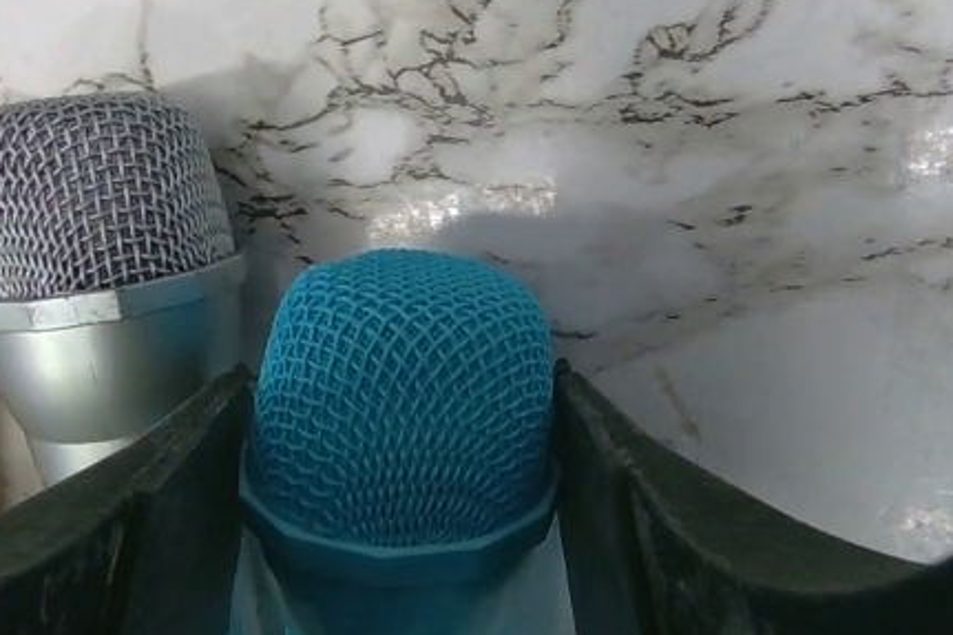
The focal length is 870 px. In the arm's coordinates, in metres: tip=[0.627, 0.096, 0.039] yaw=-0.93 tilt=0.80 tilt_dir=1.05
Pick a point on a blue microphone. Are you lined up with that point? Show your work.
Blue microphone: at (396, 470)
Going straight down, the gripper lands at: (403, 391)
Gap right in the image ≈ 0.013 m
Gap up in the image ≈ -0.001 m
Image right, in the arm's axes = (cos(yaw), sin(yaw)) = (cos(-0.93), sin(-0.93)) = (0.598, -0.802)
Image up, in the arm's axes = (-sin(yaw), cos(yaw)) = (0.802, 0.598)
Move = gap right * image right + gap up * image up = 0.013 * (0.598, -0.802) + (-0.001) * (0.802, 0.598) = (0.007, -0.011) m
Target = tip + move = (0.627, 0.096) + (0.007, -0.011) = (0.634, 0.085) m
Length of the move = sqrt(0.007^2 + (-0.011)^2) = 0.013 m
Lined up (within 0.02 m)? 0.013 < 0.02, so yes
